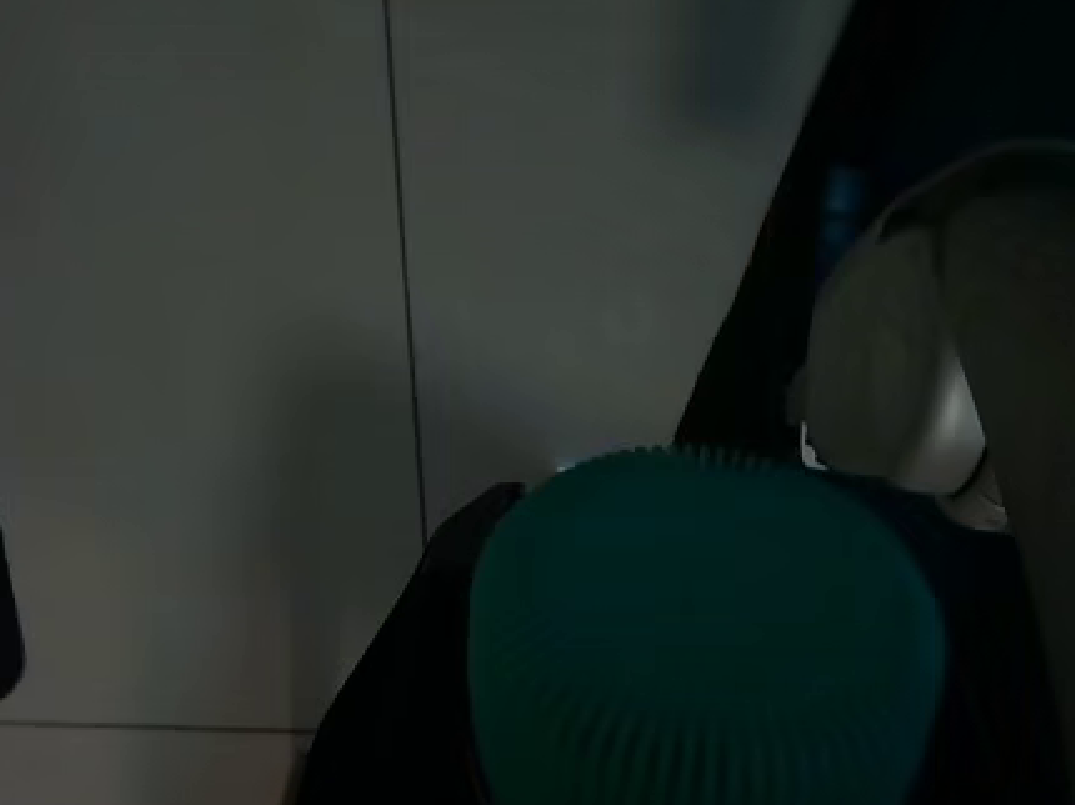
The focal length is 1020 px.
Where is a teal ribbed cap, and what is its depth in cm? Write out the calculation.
Position in the image: (706, 636)
Endpoints: (472, 659), (930, 725)
Apparent span = √((930 − 472)² + (725 − 659)²) = 463 px
Actual span ≈ 2.9 cm
Distance = focal length × actual span / apparent span = 1020 × 2.9 / 463 = 6.4 cm
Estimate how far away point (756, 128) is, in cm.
59.6
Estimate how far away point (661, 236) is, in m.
0.620
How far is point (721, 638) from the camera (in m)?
0.064
